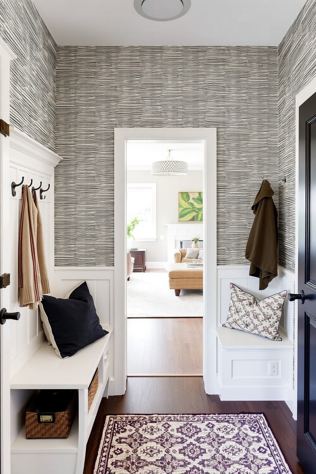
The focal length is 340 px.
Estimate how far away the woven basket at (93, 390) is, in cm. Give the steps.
Edges: (97, 368), (88, 411)
True size ≈ 27.7 cm
Size in pixels = √((97 - 88)² + (411 - 368)²) = 44 px
Distance = focal length · true size / size in pixels = 340 · 27.7 / 44 = 214.0 cm
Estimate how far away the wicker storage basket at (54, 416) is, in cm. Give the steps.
Edges: (26, 413), (76, 413)
True size ≈ 27.5 cm
Size in pixels = 76 - 26 = 50 px
Distance = focal length · true size / size in pixels = 340 · 27.5 / 50 = 187.0 cm
